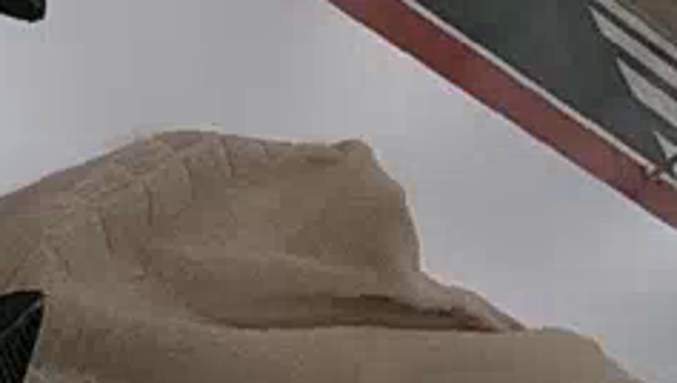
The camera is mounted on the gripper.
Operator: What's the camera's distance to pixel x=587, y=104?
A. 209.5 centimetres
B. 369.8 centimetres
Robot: B
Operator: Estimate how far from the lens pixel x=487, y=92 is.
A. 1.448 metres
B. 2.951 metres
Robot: B
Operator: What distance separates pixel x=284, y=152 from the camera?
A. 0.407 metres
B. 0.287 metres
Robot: A
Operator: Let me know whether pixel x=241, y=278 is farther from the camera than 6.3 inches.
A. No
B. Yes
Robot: B
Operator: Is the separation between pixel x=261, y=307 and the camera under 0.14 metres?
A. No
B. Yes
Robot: A
